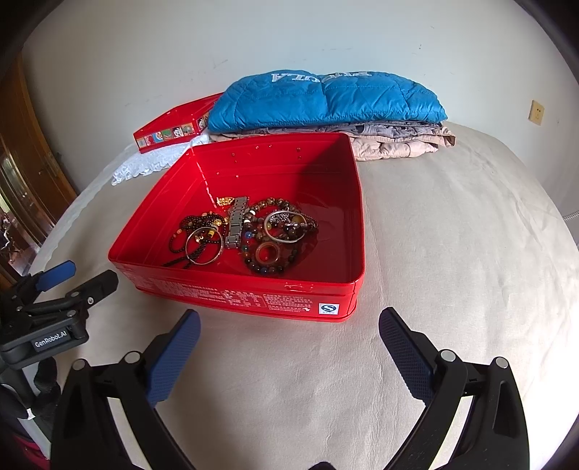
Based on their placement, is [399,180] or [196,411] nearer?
[196,411]

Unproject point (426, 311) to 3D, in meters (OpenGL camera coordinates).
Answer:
(0.129, -0.062, -0.173)

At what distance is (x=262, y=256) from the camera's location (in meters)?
0.23

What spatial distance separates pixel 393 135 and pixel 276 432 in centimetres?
45.0

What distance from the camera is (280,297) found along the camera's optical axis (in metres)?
0.16

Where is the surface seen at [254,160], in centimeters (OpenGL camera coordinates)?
(-5.3, 13.4, -32.6)

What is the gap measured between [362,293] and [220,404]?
16.2 cm

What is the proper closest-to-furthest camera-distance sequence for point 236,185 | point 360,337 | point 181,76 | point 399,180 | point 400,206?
point 360,337 < point 400,206 < point 399,180 < point 236,185 < point 181,76

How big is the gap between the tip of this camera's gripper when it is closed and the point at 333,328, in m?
0.07

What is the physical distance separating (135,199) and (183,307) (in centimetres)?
30.5

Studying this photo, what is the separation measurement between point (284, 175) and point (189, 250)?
181 millimetres

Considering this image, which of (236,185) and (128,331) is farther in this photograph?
(236,185)

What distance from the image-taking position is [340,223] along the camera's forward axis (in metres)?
0.25

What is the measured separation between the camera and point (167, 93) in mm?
566

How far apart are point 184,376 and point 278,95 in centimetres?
45.1

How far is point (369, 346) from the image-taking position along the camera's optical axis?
0.16 meters

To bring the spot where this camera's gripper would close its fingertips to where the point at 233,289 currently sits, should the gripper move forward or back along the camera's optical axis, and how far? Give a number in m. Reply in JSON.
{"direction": "forward", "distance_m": 0.030}

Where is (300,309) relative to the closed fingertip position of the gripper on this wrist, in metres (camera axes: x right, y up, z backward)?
(0.008, -0.013, -0.040)

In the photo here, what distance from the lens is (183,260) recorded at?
249mm

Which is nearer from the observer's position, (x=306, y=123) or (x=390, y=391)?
(x=390, y=391)

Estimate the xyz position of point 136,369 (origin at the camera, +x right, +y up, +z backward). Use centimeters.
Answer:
(-5.3, -4.3, -5.5)

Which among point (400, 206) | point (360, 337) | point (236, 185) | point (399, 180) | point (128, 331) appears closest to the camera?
point (360, 337)

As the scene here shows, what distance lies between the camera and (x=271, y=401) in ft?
0.48

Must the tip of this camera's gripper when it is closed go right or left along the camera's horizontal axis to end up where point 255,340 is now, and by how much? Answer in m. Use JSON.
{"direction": "left", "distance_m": 0.030}

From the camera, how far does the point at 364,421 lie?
0.408 feet

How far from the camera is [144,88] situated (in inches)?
21.31

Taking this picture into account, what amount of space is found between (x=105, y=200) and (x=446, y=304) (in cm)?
68.6
